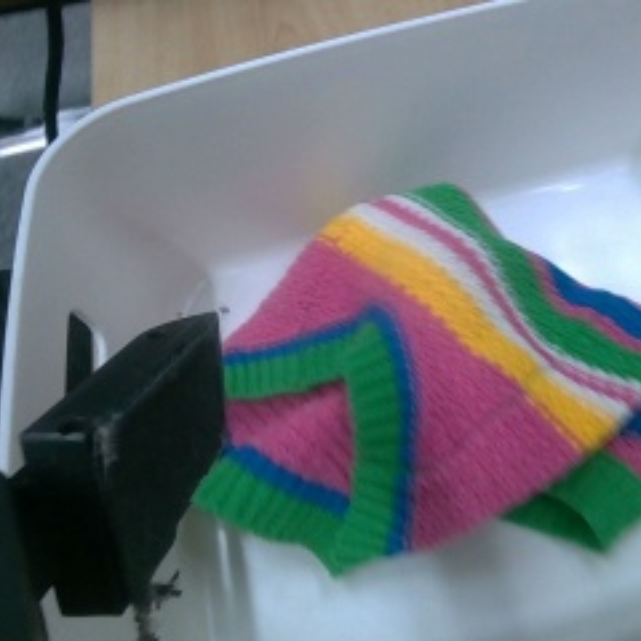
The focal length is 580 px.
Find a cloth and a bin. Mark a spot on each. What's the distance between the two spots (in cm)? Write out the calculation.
Cloth: at (460, 385), depth ≈ 18.4 cm
Bin: at (580, 118), depth ≈ 26.0 cm
Offset in the image plane ≈ 12.8 cm
Depth offset = 26.0 − 18.4 = 7.6 cm
Distance = √(offset in the image plane² + depth offset²) = √(12.8² + 7.6²) = 14.9 cm
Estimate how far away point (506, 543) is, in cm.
20.5
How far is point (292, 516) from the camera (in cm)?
19.1
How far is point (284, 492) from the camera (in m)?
0.192
